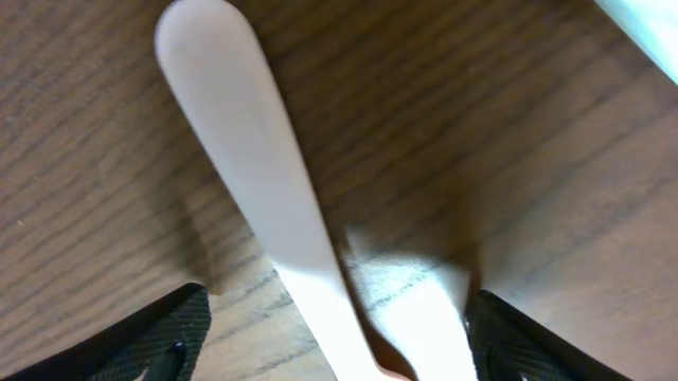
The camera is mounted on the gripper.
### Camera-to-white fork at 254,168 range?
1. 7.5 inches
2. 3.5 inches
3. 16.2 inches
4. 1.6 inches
2

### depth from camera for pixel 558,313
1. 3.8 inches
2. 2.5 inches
1

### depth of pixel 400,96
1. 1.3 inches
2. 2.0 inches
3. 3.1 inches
3

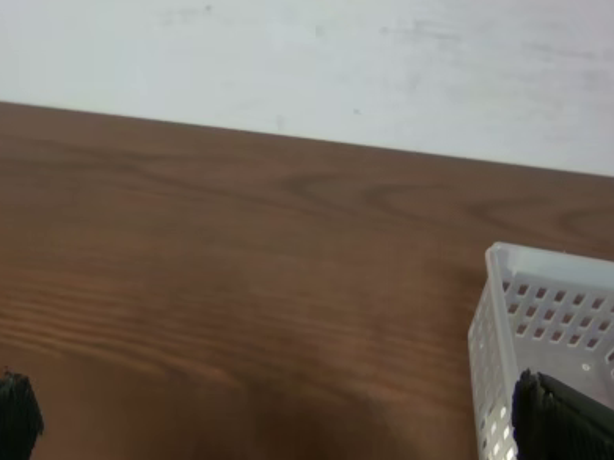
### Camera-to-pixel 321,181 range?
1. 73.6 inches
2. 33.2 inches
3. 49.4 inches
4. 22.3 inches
4

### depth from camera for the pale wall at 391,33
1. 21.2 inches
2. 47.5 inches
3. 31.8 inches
1

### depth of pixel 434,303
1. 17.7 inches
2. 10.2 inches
1

